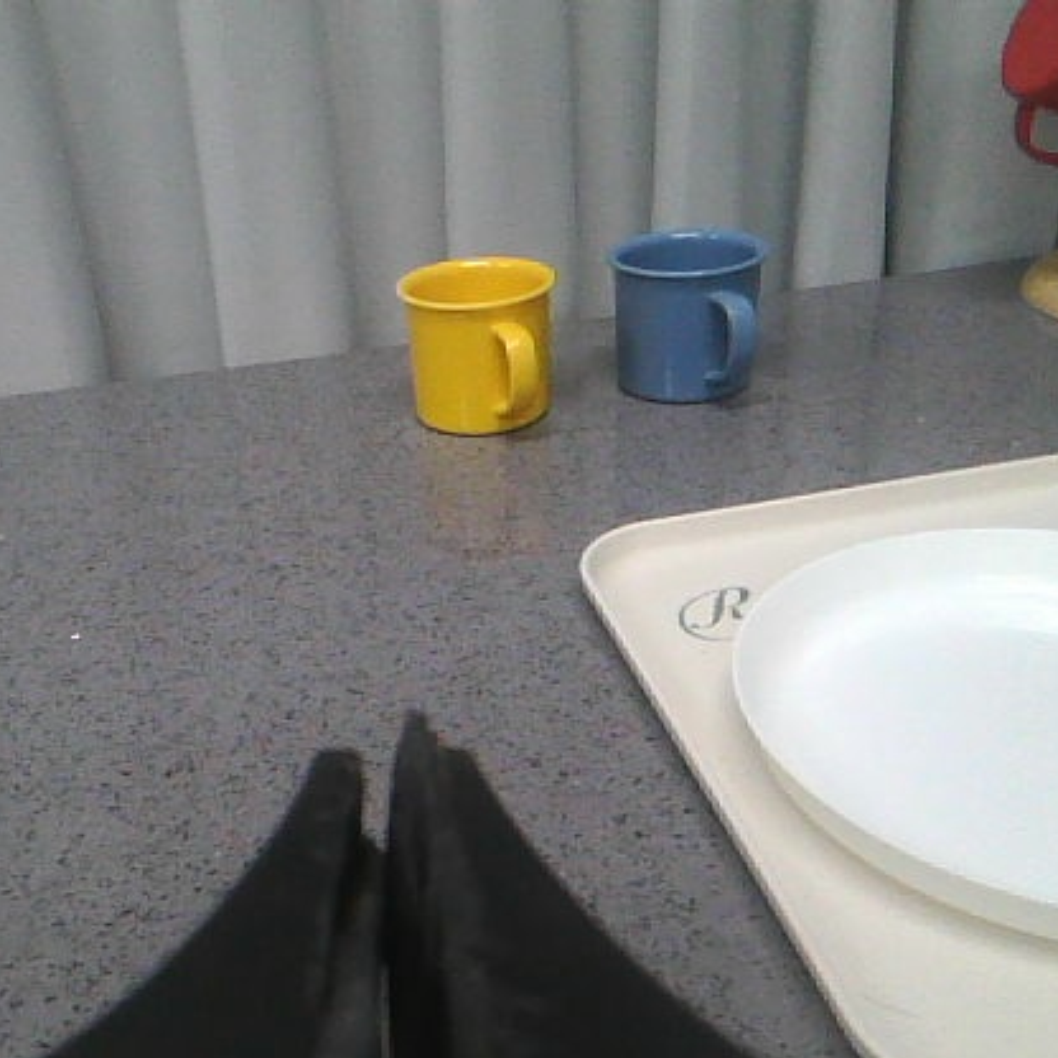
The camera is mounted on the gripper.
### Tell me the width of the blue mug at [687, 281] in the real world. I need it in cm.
about 7.1 centimeters

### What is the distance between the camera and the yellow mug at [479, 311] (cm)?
about 57.2 centimeters

